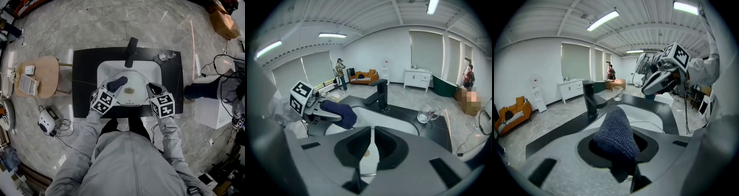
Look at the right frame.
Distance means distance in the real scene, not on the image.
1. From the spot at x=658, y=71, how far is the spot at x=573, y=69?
Around 3.10 metres
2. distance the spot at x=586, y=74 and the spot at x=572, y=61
Around 0.99 metres
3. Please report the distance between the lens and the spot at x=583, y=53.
Around 2.25 metres
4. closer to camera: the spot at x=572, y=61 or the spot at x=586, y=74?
The spot at x=572, y=61
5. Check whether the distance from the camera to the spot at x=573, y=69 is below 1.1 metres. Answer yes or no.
No
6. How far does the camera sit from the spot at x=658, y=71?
Around 0.19 metres
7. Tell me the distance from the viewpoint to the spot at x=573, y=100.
Around 2.00 metres
